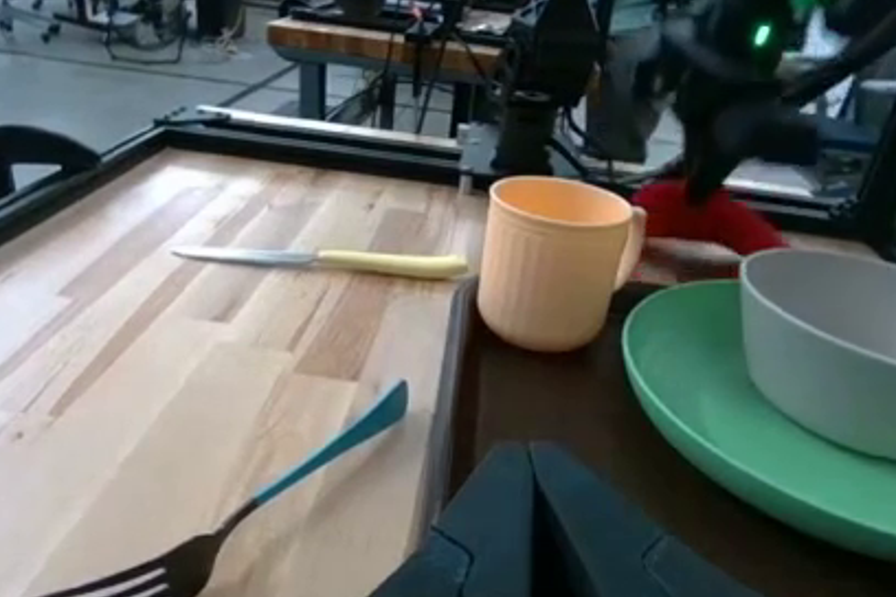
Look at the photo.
### Is the gripper's aim off the knife at pixel <429, 266> by no more than 0.03 metres? Yes or no?
no

### What left/right and up/down correction puts the fork at pixel <150, 589> dead ahead of the jaws? I need it in metres.
0.128 metres left, 0.114 metres down

### Along the direction of approach, how far does the fork at pixel <150, 589> lie ahead of the tips? I need it in metres.
0.118 metres

### if the hand moves 0.2 metres straight ahead, does it still fall short of the knife at pixel <429, 266>
Yes or no?
yes

